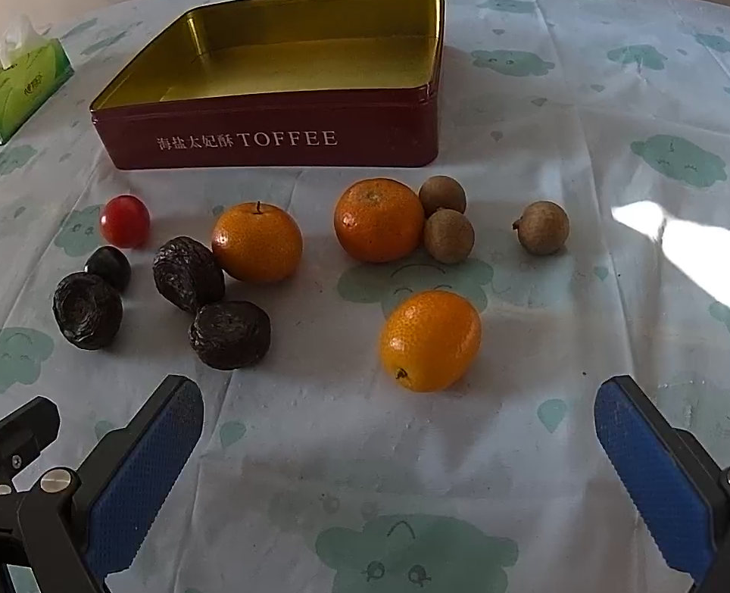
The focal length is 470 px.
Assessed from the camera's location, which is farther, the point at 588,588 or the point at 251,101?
the point at 251,101

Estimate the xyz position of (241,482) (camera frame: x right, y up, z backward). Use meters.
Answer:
(-0.048, -0.073, -0.169)

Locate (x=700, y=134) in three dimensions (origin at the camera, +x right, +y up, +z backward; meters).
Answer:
(0.235, 0.108, -0.250)

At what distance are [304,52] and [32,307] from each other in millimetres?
294

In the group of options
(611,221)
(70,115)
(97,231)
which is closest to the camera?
(611,221)

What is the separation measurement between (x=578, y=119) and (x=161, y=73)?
1.093 ft

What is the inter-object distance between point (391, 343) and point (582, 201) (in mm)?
139

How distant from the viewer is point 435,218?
0.204m

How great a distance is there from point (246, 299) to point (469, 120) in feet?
0.581

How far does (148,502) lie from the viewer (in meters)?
0.084

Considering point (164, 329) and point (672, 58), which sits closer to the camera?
point (164, 329)

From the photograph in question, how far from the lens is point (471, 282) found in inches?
8.24

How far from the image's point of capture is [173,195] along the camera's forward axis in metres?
0.269

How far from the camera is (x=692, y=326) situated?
0.177 m

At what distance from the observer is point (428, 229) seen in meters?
0.205

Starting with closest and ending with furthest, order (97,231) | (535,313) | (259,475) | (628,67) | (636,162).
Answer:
(259,475) < (535,313) < (636,162) < (97,231) < (628,67)

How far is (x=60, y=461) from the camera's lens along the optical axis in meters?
0.177

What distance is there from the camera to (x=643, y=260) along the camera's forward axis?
20.1 centimetres

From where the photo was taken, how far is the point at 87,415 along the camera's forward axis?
190mm

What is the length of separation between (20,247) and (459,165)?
30.4 centimetres

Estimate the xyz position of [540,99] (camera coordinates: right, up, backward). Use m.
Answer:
(0.120, 0.133, -0.283)

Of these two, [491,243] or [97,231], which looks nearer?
[491,243]

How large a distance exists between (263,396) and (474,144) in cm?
18.5
